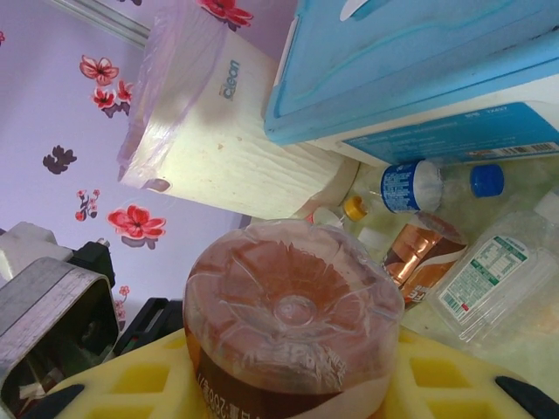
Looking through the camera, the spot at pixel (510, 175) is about 32.3 centimeters away.
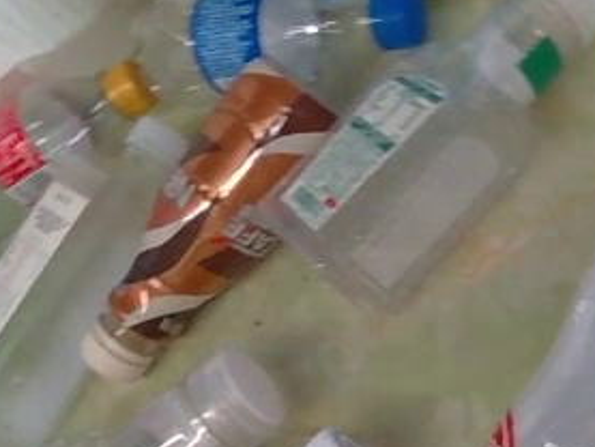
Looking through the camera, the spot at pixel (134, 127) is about 49.2 centimeters away.
